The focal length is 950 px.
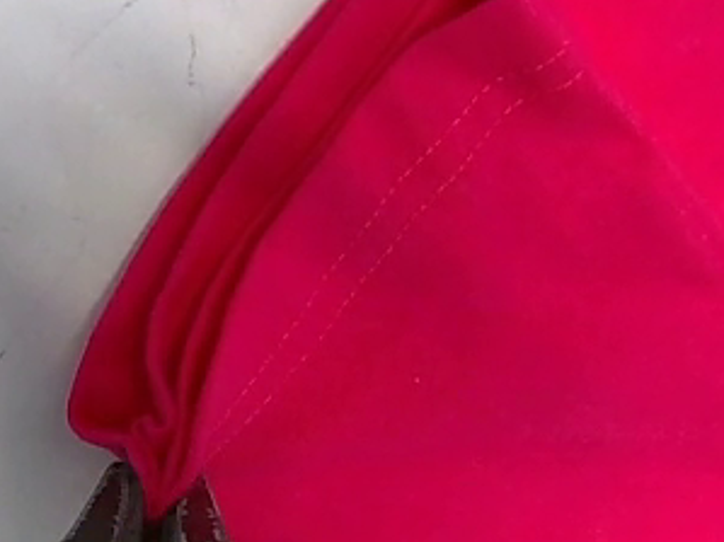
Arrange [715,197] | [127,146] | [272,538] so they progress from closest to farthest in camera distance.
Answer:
1. [127,146]
2. [272,538]
3. [715,197]

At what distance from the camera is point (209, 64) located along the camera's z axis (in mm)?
145

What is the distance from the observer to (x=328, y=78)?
0.155 meters

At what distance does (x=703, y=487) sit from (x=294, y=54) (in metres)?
0.141

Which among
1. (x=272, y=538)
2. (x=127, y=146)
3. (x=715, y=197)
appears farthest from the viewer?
(x=715, y=197)

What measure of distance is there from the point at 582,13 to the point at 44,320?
10.6cm

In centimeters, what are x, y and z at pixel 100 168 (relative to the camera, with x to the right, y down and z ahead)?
(-3.9, -1.6, 14.1)

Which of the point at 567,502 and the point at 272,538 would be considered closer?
the point at 272,538

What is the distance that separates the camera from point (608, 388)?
0.199 meters

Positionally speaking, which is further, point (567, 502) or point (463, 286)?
point (567, 502)

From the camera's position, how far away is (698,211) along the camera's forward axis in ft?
0.645

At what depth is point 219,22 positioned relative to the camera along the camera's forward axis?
0.144m

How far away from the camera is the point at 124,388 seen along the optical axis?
0.150m

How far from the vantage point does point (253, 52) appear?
0.487ft

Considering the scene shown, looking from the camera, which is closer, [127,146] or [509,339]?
[127,146]

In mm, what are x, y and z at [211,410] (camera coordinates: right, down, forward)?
(-25, 23, 155)

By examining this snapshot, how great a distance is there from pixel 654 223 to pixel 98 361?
0.357ft

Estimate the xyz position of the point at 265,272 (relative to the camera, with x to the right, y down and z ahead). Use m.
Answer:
(-0.016, 0.000, 0.158)

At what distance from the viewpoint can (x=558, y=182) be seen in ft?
0.594

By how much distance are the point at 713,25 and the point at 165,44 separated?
10.7cm

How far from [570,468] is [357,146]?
8.7 cm

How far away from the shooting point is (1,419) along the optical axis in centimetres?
14.4

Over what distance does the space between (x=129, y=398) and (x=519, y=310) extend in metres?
0.076
